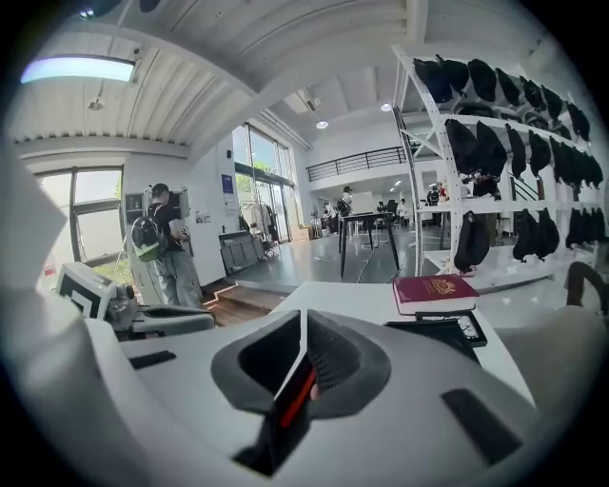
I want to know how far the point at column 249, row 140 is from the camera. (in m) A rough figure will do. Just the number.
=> 3.8
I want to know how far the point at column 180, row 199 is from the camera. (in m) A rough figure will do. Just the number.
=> 1.8
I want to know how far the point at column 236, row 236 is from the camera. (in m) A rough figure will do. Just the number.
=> 2.8
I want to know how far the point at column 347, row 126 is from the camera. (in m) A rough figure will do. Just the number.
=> 5.0
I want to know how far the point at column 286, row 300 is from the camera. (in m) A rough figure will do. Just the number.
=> 0.5
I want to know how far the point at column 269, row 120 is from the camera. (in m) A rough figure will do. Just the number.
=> 3.9
